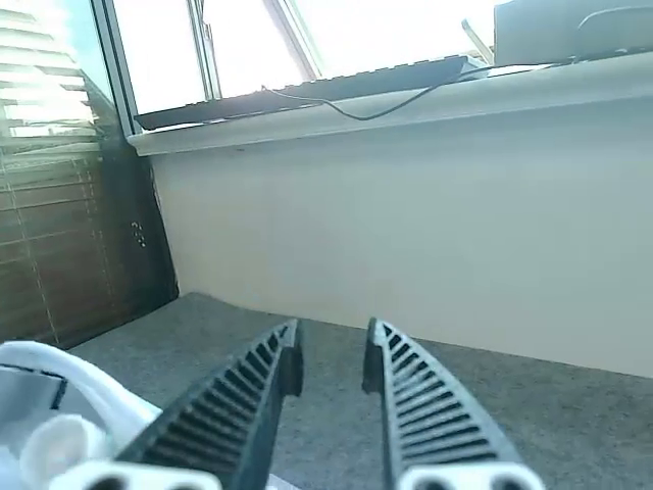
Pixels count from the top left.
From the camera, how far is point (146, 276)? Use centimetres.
Roughly 77.8 centimetres.
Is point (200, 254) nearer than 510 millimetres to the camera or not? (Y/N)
N
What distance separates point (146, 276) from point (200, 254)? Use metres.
Best guess: 0.126 metres.
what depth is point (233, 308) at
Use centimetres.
It's about 64.1 centimetres away.
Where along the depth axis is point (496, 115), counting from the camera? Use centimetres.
Somewhere near 42.2 centimetres.
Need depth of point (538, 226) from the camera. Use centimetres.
Roughly 42.6 centimetres from the viewpoint.
